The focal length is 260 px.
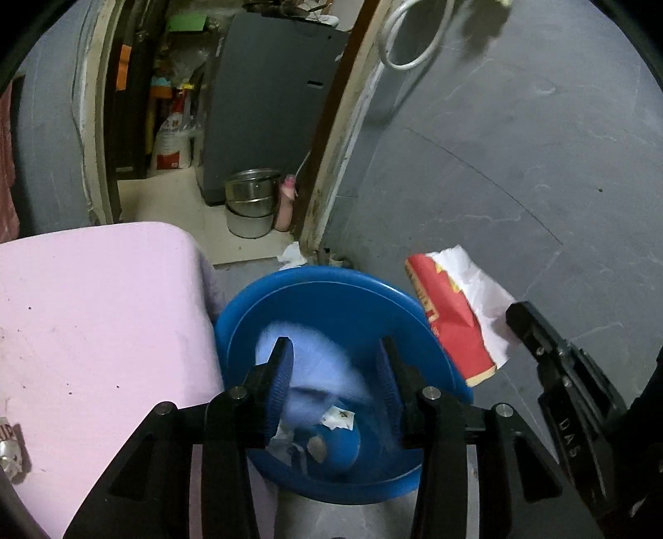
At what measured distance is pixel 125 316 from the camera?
11.5 cm

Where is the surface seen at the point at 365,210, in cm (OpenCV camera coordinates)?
(11.0, -22.8, 82.6)

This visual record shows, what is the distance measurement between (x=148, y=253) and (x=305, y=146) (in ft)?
3.347

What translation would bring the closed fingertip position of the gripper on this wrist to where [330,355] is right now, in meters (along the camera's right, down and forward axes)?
(-0.003, 0.082, 0.247)

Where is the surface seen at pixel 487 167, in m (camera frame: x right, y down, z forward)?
(0.338, -0.245, 0.443)

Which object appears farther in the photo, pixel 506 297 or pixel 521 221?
pixel 521 221

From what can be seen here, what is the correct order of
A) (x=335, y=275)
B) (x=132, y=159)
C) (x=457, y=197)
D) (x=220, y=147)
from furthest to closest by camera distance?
(x=132, y=159)
(x=220, y=147)
(x=457, y=197)
(x=335, y=275)

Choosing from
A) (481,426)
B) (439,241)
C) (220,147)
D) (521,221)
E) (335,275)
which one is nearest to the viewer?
(481,426)

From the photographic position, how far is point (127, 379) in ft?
0.300

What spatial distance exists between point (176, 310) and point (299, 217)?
2.765 feet

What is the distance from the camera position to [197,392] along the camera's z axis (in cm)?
10.6

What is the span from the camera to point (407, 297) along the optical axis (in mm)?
317

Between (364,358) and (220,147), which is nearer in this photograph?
(364,358)

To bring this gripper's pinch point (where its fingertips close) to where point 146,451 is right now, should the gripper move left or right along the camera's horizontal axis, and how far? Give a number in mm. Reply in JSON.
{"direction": "left", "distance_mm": 54}

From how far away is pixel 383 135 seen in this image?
27.24 inches

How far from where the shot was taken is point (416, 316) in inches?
11.91

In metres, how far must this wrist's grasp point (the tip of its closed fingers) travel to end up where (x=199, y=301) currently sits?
0.094

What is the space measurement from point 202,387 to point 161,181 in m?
1.403

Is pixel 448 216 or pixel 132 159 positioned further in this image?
pixel 132 159

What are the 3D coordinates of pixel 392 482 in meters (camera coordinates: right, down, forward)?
(0.050, 0.169, 0.158)

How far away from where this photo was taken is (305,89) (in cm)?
80.9

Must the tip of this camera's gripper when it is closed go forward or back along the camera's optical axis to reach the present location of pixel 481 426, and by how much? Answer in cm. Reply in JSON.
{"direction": "back", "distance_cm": 6.9}

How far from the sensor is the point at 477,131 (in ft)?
1.434

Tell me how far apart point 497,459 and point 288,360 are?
9.3 centimetres

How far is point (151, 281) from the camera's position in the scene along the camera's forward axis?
139 mm

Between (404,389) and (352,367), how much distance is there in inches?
12.69

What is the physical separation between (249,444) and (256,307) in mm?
204
